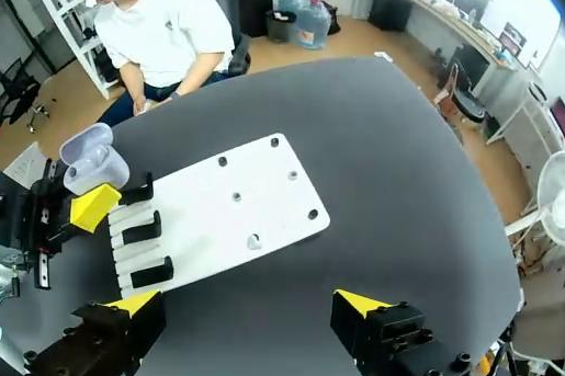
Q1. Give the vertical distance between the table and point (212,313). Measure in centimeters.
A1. 0.0 cm

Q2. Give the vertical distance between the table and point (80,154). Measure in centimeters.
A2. 17.9 cm

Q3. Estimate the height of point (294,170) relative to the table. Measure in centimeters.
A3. 1.5 cm

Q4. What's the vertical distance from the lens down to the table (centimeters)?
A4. 28.6 cm

